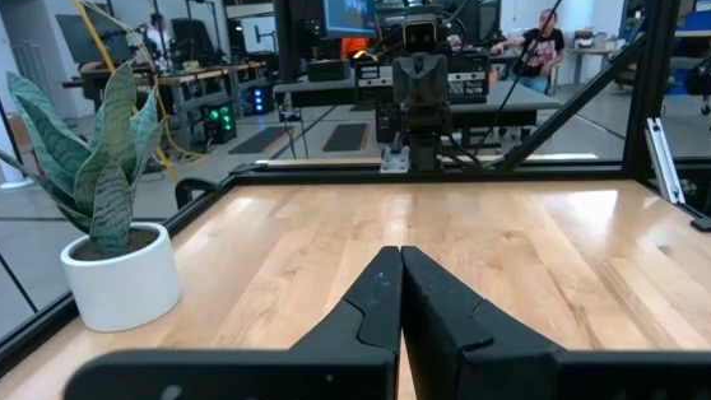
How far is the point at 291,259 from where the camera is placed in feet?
1.728

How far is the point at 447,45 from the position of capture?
60.4cm

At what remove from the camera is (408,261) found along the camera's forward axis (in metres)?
0.095

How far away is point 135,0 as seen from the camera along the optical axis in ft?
12.662

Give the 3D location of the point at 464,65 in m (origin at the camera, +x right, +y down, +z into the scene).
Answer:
(0.165, -0.204, 0.620)

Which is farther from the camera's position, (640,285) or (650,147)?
(650,147)

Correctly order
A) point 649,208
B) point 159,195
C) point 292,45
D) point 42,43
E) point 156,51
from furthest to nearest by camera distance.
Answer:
point 42,43
point 156,51
point 159,195
point 292,45
point 649,208

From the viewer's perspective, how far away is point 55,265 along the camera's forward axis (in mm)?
2192

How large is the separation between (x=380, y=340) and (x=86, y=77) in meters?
3.937

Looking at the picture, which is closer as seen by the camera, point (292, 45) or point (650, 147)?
point (650, 147)

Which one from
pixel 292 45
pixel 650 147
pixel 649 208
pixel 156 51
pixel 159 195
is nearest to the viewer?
pixel 649 208

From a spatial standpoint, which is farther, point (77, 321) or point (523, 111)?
point (523, 111)

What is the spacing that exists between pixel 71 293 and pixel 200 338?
0.532 feet

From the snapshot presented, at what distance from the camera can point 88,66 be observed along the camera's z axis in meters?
3.273

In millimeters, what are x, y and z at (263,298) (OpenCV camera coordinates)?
(-99, 106, 445)

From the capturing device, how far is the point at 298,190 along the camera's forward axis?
2.565ft

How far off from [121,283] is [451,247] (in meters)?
0.369

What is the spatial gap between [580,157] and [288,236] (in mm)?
616

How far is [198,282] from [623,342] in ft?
1.436

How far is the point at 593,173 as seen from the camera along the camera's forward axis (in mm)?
737

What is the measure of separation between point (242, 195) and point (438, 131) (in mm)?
380

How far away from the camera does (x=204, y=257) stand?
0.541 m

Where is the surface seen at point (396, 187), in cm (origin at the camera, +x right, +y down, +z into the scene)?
(7.7, -2.2, 76.5)
